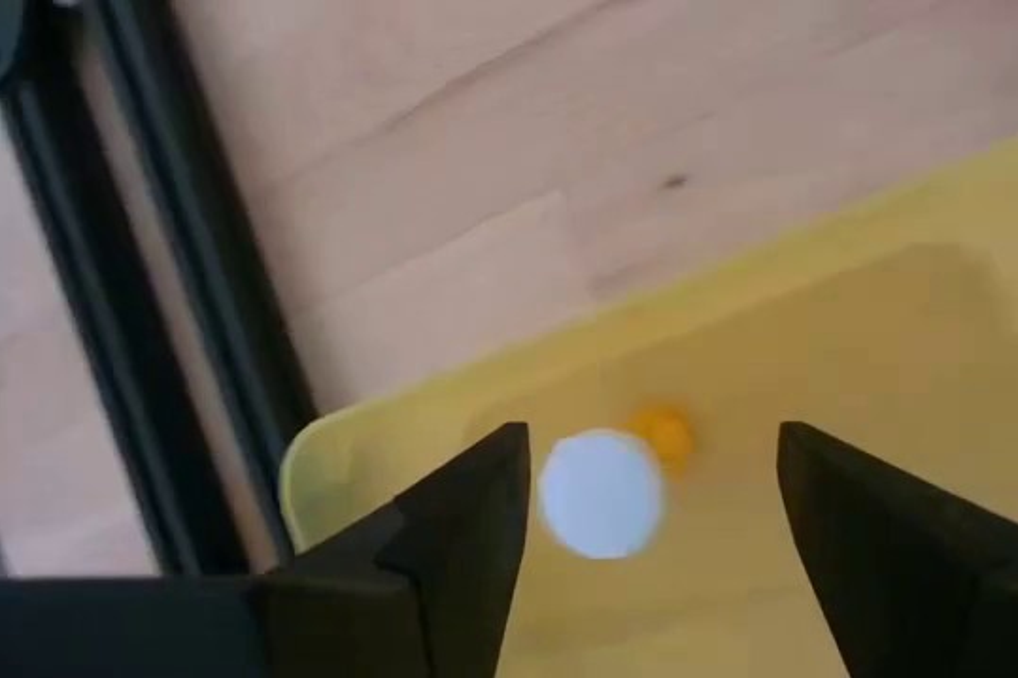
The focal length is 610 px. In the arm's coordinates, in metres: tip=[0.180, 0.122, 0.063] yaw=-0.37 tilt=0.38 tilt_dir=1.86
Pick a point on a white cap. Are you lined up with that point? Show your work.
White cap: pixel (599, 480)
Where the gripper would land: (698, 396)
Gap right in the image ≈ -0.014 m
Gap up in the image ≈ -0.010 m
Image right, in the arm's axes = (cos(yaw), sin(yaw)) = (cos(-0.37), sin(-0.37)) = (0.932, -0.362)
Image up, in the arm's axes = (-sin(yaw), cos(yaw)) = (0.362, 0.932)
Move = gap right · image right + gap up · image up = -0.014 · (0.932, -0.362) + (-0.010) · (0.362, 0.932) = (-0.017, -0.004) m
Goal = tip + move = (0.180, 0.122) + (-0.017, -0.004) = (0.163, 0.118) m
Length of the move = √((-0.017)² + (-0.004)²) = 0.017 m
Lined up (within 0.02 m)? 0.017 < 0.02, so yes
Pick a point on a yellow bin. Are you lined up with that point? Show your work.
Yellow bin: pixel (964, 323)
Where the gripper would land: (698, 396)
Gap right in the image ≈ 0.071 m
Gap up in the image ≈ 0.022 m
Image right, in the arm's axes = (cos(yaw), sin(yaw)) = (cos(-0.37), sin(-0.37)) = (0.932, -0.362)
Image up, in the arm's axes = (-sin(yaw), cos(yaw)) = (0.362, 0.932)
Move = gap right · image right + gap up · image up = 0.071 · (0.932, -0.362) + 0.022 · (0.362, 0.932) = (0.074, -0.005) m
Goal = tip + move = (0.180, 0.122) + (0.074, -0.005) = (0.254, 0.117) m
Length of the move = √(0.074² + (-0.005)²) = 0.074 m
Lined up (within 0.02 m)? 0.074 ≥ 0.02, so no
